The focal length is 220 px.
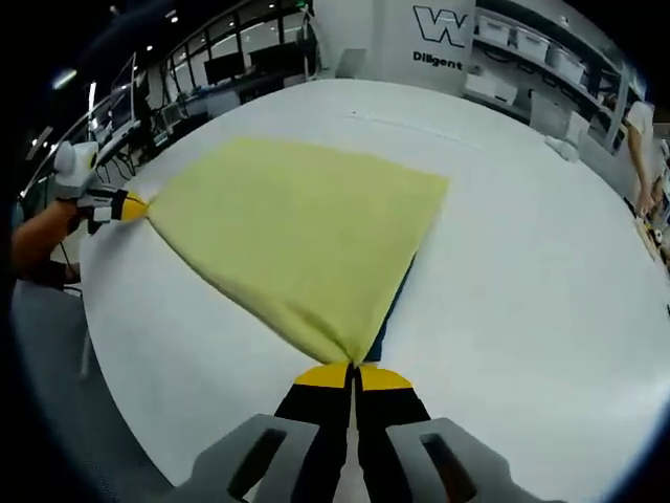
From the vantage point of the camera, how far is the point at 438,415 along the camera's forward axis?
0.334 feet

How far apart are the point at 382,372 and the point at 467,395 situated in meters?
0.069

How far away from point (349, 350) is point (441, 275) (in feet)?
0.297

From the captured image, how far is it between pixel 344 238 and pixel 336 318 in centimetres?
6.7

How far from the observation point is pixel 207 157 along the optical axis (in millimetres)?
288

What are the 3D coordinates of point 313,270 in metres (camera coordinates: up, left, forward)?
(-0.006, 0.025, 0.158)

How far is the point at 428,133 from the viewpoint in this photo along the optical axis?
0.325 meters

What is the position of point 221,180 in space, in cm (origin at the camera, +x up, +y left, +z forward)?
(10.7, 16.4, 24.0)

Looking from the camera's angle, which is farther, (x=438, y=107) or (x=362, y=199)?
(x=438, y=107)

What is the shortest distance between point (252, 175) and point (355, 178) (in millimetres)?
127

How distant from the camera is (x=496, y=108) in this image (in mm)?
1302

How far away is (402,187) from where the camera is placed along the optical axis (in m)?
0.215

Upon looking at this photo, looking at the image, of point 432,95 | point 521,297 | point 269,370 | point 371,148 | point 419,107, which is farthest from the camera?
point 432,95

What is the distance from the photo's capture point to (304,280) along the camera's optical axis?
15.4 centimetres

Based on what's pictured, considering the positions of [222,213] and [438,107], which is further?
[438,107]

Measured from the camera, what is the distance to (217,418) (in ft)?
0.323

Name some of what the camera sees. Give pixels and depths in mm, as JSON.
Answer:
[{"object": "garment", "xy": [303, 226], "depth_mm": 184}, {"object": "thin dark blue strip", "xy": [394, 304], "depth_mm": 145}, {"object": "desk", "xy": [523, 272], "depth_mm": 157}]

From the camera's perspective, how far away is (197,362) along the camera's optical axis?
0.120 meters
